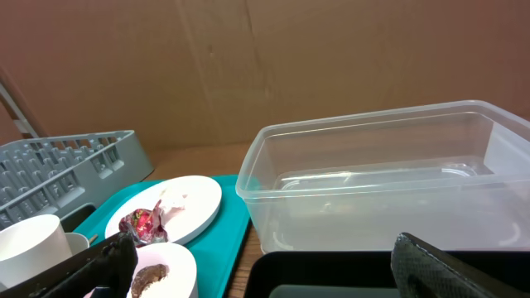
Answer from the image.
Q: my fingertips and the white plate at pixel (190, 222): how far apart? (Unit: centimetres) Leave out the unit.
A: 34.2
